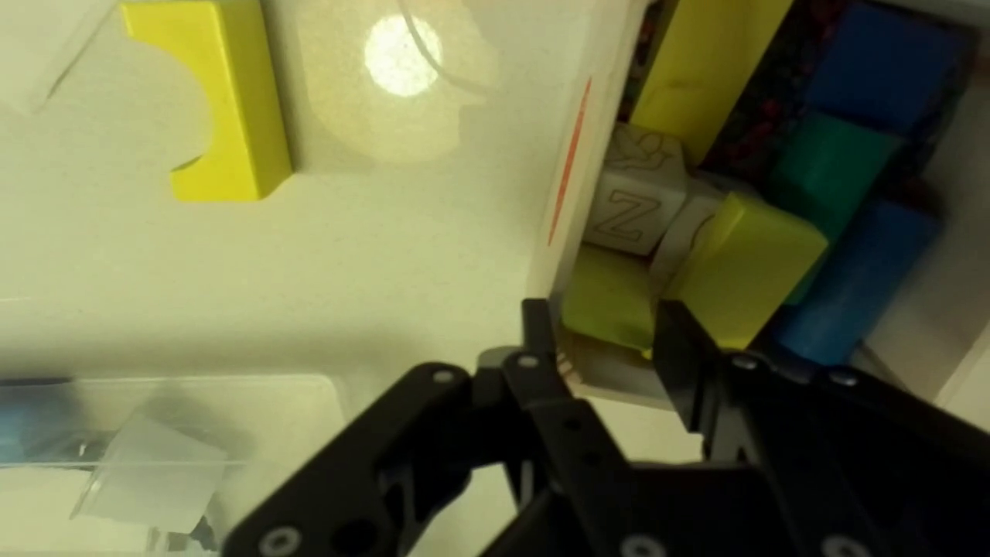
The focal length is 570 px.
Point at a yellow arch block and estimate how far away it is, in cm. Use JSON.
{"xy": [250, 117], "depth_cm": 18.2}
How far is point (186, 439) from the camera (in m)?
0.255
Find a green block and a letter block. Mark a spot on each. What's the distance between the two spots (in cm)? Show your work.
Green block: pixel (831, 171), depth ~ 17.0 cm
Letter block: pixel (639, 189), depth ~ 16.6 cm
Difference in the image plane ~ 5.9 cm
Depth difference = 17.0 - 16.6 = 0.4 cm
Total distance = sqrt(difference in the image plane**2 + depth difference**2) = sqrt(5.9**2 + 0.4**2) = 5.9 cm
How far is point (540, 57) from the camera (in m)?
0.192
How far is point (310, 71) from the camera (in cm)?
19.7
